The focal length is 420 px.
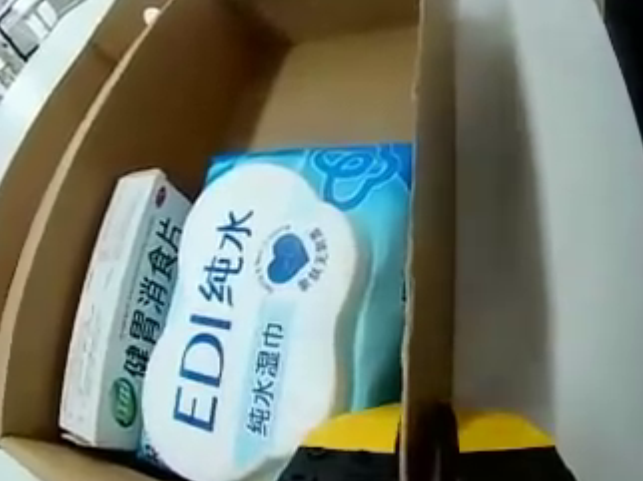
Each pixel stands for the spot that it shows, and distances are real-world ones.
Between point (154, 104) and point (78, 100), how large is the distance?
0.16m

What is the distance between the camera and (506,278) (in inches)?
6.48

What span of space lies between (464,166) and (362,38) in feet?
0.42

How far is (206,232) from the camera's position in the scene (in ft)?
0.50

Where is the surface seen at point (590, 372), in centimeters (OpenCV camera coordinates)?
(10.1, 5.3, 13.4)

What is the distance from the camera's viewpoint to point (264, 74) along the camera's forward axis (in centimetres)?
28.4

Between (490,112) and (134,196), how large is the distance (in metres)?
0.18

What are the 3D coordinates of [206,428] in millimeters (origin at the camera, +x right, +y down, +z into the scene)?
(-38, 57, 120)

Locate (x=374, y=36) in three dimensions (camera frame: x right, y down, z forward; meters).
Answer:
(0.031, -0.136, 0.260)

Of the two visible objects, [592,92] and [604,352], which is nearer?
[604,352]

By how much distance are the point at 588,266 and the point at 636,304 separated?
2.7 cm

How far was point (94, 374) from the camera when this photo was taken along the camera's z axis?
142mm

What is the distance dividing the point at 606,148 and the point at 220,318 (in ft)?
0.61

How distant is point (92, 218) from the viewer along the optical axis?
0.17 meters

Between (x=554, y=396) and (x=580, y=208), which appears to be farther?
(x=580, y=208)

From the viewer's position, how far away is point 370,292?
12.5cm

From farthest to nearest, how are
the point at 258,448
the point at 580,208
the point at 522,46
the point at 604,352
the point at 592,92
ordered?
the point at 522,46 > the point at 592,92 > the point at 580,208 > the point at 604,352 > the point at 258,448

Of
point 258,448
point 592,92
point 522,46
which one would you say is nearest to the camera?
point 258,448

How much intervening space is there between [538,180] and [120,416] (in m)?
0.21

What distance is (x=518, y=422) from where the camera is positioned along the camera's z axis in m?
0.08

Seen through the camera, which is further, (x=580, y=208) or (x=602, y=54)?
(x=602, y=54)

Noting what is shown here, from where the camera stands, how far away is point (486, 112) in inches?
8.07

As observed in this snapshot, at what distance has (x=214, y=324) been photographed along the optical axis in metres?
0.13
